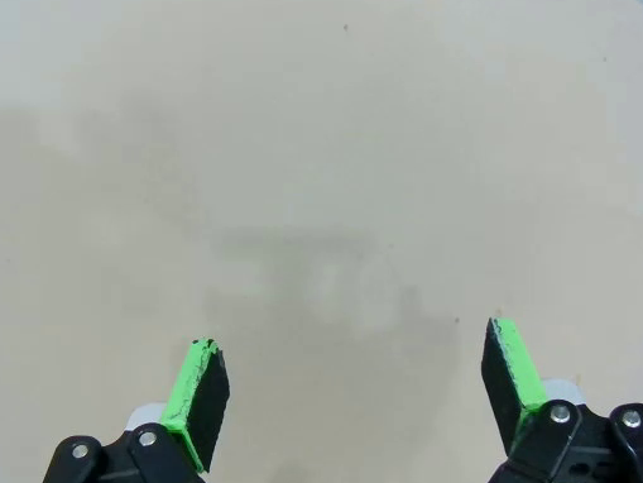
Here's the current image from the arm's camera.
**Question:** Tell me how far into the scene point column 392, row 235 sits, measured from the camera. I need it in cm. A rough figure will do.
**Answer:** 26 centimeters

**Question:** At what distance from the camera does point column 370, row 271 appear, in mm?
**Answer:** 260 millimeters

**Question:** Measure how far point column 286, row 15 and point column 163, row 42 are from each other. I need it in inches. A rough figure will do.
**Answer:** 3 inches

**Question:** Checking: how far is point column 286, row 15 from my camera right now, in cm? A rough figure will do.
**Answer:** 27 centimeters

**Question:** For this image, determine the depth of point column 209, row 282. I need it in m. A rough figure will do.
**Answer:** 0.25 meters

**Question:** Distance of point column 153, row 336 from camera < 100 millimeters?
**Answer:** no

